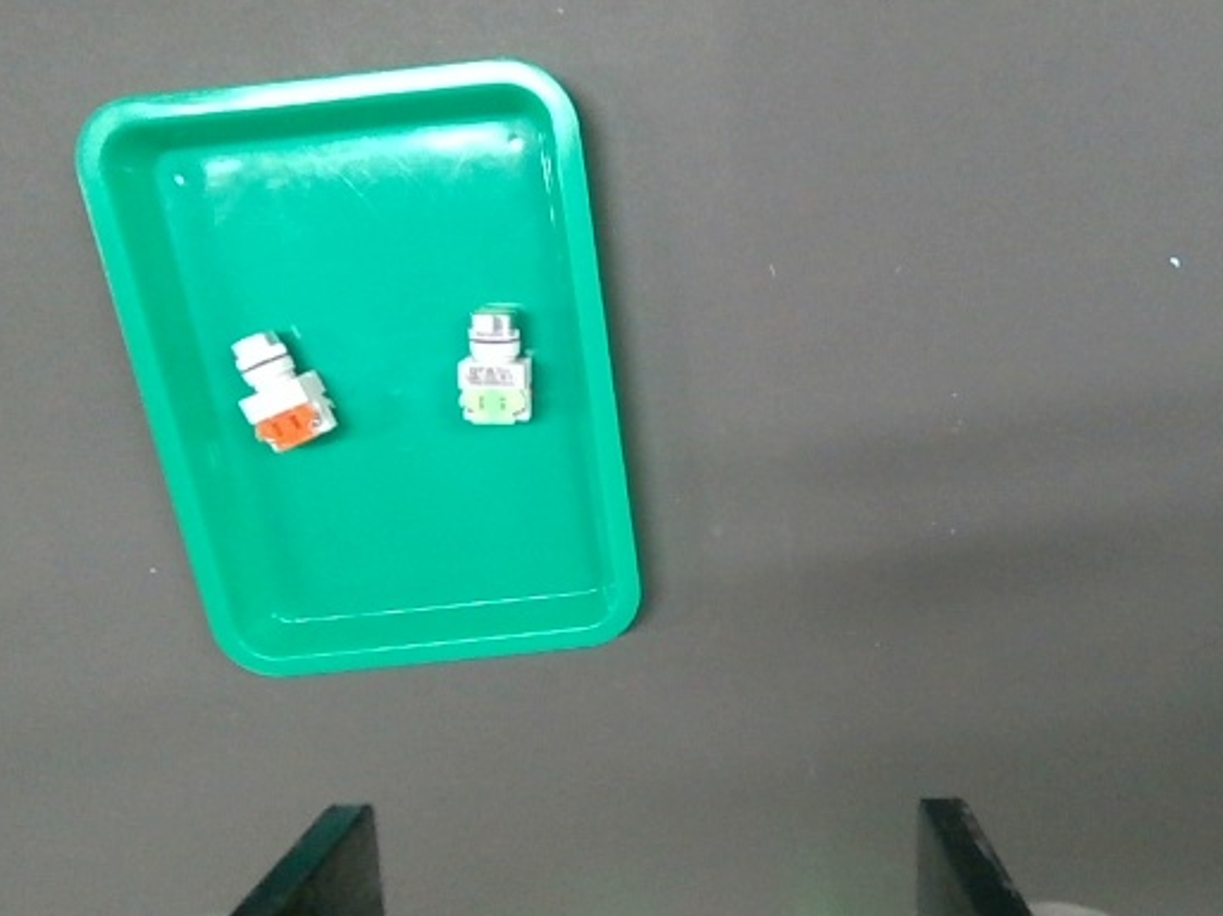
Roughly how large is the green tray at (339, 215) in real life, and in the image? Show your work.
True size ≈ 33.3 cm
Edge pixels: (321, 79), (395, 663)
Size in pixels = √((395 − 321)² + (663 − 79)²) = 589 px
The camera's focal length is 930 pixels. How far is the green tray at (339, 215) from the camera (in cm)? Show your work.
Depth = focal length × true size / size in pixels = 930 × 33.3 / 589 = 52.6 cm
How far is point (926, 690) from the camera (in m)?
0.617
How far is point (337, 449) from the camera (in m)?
0.558
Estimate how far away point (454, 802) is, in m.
0.637
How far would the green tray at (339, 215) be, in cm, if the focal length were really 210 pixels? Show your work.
Depth = focal length × true size / size in pixels = 210 × 33.3 / 589 = 11.9 cm
